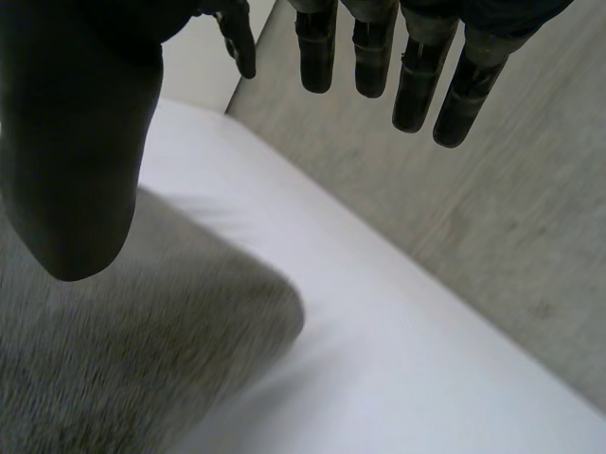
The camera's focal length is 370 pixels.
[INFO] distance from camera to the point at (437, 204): 66 cm
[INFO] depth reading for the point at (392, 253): 67 cm
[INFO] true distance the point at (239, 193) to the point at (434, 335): 32 cm
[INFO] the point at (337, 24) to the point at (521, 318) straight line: 64 cm
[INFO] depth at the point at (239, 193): 53 cm
